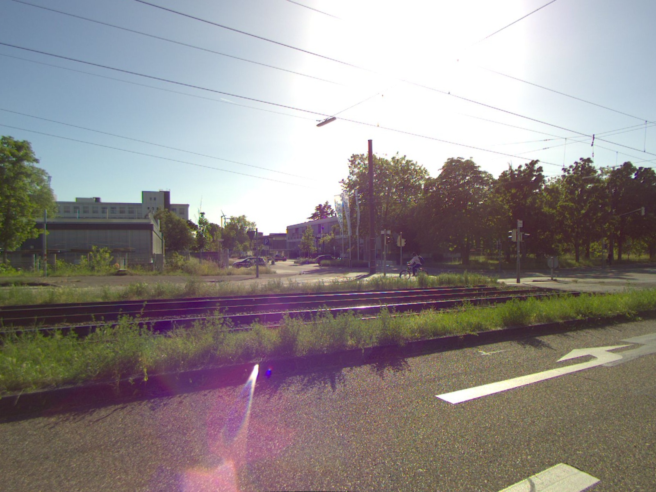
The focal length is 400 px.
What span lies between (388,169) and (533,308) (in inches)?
2222

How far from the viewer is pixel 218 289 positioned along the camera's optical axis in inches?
501

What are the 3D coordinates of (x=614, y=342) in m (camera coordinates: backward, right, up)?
(-6.87, 4.74, -1.53)

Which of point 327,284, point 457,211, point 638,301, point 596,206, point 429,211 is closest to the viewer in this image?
point 638,301

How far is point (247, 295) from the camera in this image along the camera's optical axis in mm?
12097

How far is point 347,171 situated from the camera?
6626 centimetres

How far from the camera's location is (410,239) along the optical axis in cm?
5664

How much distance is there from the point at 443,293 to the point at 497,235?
3102 cm

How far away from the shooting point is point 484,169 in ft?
161

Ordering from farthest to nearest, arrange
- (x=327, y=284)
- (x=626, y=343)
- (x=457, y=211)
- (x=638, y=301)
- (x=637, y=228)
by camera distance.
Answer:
(x=637, y=228) → (x=457, y=211) → (x=327, y=284) → (x=638, y=301) → (x=626, y=343)

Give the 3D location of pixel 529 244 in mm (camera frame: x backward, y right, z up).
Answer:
(-56172, 27381, 111)

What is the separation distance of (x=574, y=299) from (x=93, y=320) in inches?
409

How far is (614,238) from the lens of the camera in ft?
203

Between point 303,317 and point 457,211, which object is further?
point 457,211

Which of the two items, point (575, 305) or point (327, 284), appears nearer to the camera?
point (575, 305)

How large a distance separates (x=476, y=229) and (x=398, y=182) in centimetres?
1740

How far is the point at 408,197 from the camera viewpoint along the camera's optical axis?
63684 millimetres

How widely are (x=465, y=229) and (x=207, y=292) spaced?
128 ft

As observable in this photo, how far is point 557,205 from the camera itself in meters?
48.5

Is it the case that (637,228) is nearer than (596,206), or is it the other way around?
(596,206)

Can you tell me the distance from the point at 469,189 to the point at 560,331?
42285 mm

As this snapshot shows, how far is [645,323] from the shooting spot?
8.75m

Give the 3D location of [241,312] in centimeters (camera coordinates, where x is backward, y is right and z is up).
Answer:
(-870, -190, -139)
